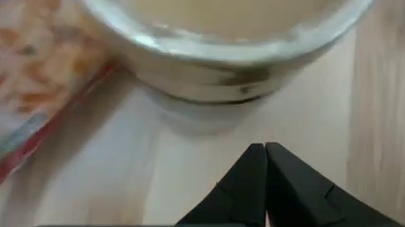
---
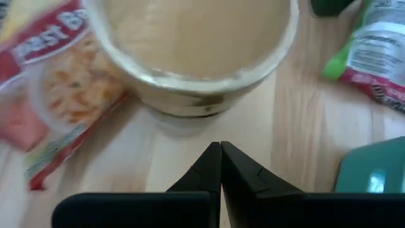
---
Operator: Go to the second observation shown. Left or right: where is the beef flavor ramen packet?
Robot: left
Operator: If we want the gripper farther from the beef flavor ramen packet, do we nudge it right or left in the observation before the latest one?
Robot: right
